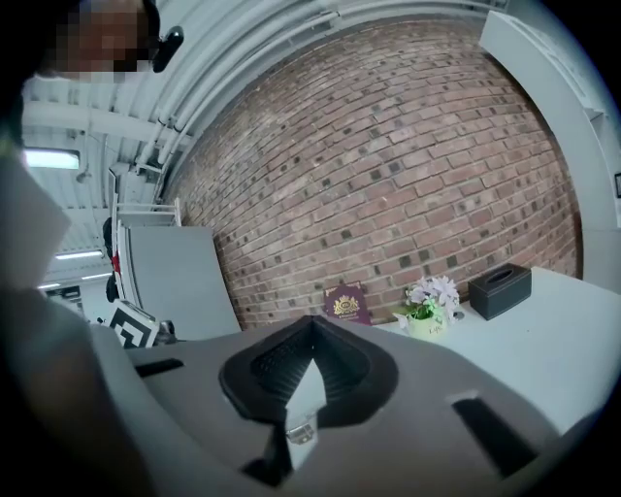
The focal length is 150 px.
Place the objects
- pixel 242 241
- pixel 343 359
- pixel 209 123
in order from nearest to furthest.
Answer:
pixel 343 359
pixel 242 241
pixel 209 123

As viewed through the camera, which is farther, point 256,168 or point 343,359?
point 256,168

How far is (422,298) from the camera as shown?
349mm

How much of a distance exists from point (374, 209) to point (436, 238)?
0.26 metres

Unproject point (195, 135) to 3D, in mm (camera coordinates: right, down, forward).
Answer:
(-1211, -1119, 1052)

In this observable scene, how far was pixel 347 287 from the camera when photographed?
1.781 feet

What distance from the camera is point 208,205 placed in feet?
3.18

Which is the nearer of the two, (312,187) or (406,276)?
(406,276)

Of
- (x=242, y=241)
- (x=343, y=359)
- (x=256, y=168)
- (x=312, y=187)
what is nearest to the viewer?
(x=343, y=359)

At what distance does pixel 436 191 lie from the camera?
43.0 cm

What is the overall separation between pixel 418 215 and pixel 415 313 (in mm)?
337

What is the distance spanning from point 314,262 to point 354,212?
0.904 ft

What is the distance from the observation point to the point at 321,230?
623 mm

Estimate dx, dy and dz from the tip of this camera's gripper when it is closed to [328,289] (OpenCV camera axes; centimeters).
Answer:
(6.9, 13.3, 46.9)

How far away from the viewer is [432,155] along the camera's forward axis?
41.7cm

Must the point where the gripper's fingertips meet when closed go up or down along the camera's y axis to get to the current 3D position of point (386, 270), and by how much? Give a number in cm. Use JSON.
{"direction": "down", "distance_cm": 4.9}

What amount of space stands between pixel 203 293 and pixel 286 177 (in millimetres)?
786

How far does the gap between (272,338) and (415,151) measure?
2.270 feet

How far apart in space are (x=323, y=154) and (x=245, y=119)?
69.9cm

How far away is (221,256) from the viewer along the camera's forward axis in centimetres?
93.0

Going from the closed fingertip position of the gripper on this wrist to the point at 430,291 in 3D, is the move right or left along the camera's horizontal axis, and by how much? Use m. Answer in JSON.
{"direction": "right", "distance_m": 0.325}

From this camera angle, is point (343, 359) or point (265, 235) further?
point (265, 235)

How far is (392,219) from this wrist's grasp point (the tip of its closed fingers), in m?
0.52

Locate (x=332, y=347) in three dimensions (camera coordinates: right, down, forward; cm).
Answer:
(1.2, 6.3, 7.9)

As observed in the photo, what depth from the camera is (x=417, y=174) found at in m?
0.45

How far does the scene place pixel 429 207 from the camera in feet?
1.47

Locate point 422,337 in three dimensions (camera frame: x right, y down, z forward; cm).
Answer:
(33.0, 28.2, 33.6)
